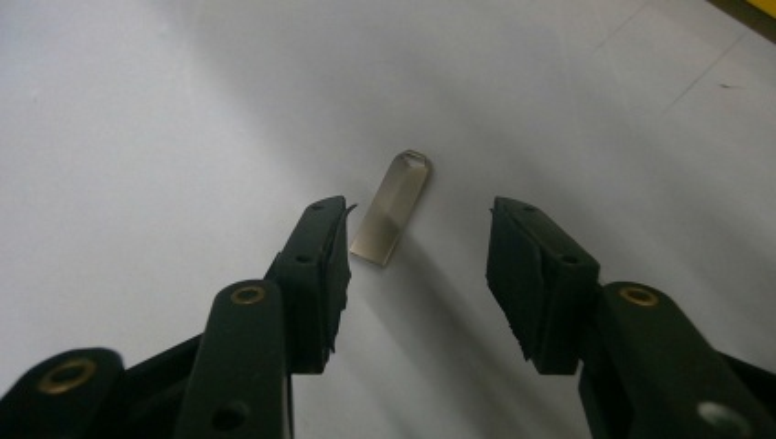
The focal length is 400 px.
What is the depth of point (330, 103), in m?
0.142
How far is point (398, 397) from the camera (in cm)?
11.3
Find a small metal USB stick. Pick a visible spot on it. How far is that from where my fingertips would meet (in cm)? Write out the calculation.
Where the fingertips would meet: pixel (418, 242), depth ≈ 11.2 cm
Small metal USB stick: pixel (392, 209), depth ≈ 12.6 cm
Forward = object depth − fingertip depth = 12.6 − 11.2 = 1.4 cm
Right of the fingertips ≈ -0.7 cm
Down from the fingertips ≈ -1.0 cm
Total distance = √(forward² + right² + down²) = √(1.4² + (-0.7)² + (-1.0)²) = 1.9 cm
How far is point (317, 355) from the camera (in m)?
0.075
